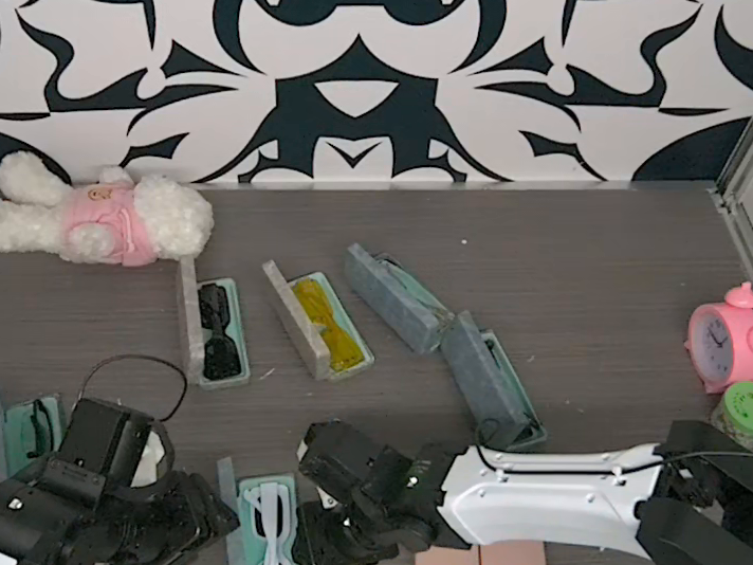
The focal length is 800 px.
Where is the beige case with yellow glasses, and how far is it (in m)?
(322, 327), 1.048 m
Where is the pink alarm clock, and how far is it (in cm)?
(730, 342), 94.4 cm
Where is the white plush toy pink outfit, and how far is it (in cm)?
(133, 222), 106.9 cm
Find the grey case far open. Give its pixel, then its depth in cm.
(423, 321), 98.1 cm
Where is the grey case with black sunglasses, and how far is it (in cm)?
(215, 345), 102.8 cm
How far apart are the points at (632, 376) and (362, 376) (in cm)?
34.3
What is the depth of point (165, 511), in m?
0.71
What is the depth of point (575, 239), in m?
1.21
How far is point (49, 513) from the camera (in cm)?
55.9
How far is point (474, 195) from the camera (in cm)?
123.4
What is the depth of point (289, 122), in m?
1.18
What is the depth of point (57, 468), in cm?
61.6
